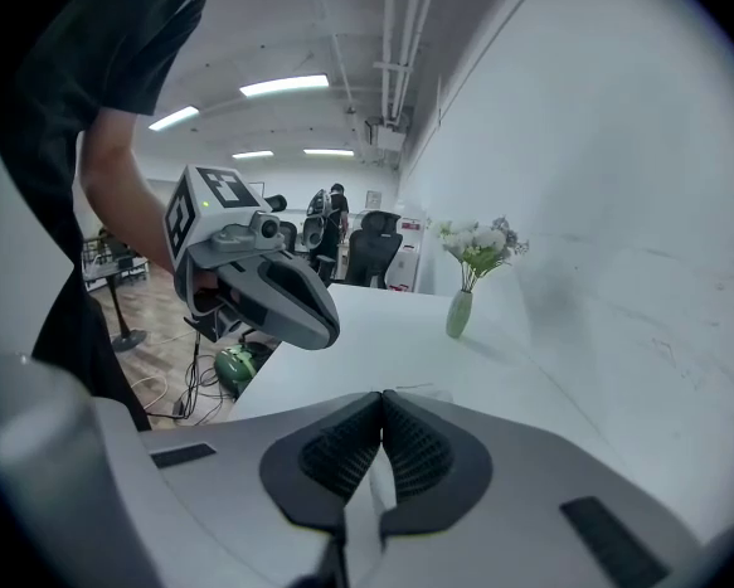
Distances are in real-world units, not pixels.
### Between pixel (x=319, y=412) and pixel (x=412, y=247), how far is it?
2.03 meters.

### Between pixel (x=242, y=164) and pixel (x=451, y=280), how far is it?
6.03 meters.

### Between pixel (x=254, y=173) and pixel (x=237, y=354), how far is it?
5.30 meters.

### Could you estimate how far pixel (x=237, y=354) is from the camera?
1.10 meters.

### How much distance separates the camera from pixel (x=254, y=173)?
4.28 meters.

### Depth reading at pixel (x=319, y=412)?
0.07 meters.

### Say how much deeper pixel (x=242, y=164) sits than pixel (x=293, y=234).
2.75 meters.

